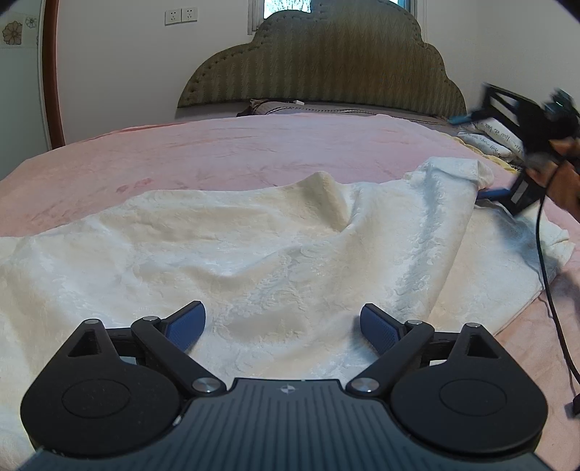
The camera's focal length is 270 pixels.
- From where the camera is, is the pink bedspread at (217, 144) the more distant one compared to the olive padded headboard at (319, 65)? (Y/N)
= N
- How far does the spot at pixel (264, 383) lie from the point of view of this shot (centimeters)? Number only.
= 6.4
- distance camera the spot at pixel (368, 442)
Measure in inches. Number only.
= 1.7
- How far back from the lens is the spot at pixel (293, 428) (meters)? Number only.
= 0.049
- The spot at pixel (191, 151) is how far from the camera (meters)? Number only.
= 0.420
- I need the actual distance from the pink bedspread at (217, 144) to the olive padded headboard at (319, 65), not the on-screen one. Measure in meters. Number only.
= 1.215
